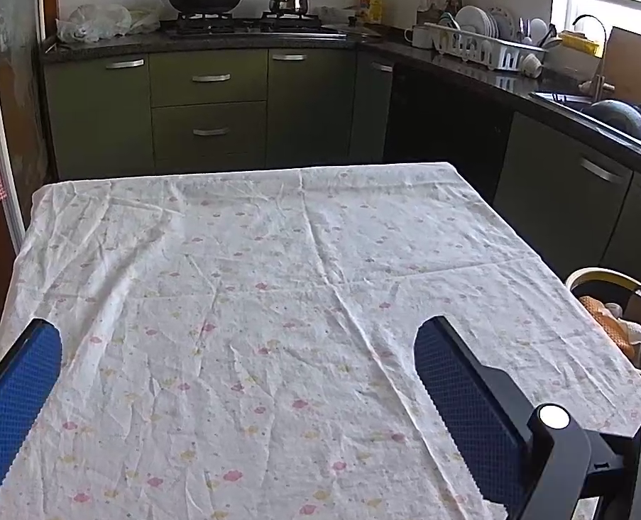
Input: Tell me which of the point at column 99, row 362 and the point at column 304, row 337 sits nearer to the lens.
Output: the point at column 99, row 362
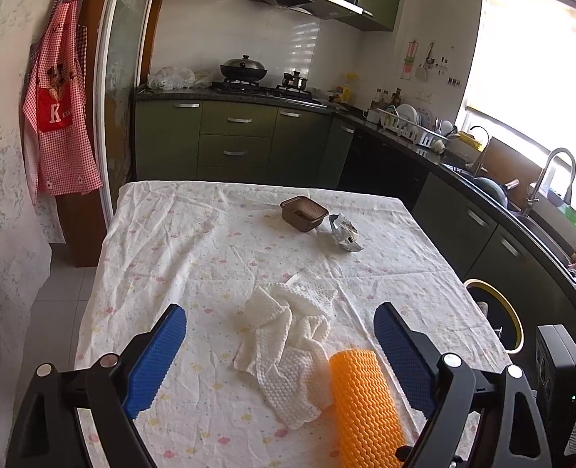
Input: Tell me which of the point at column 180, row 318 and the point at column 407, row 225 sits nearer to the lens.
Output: the point at column 180, row 318
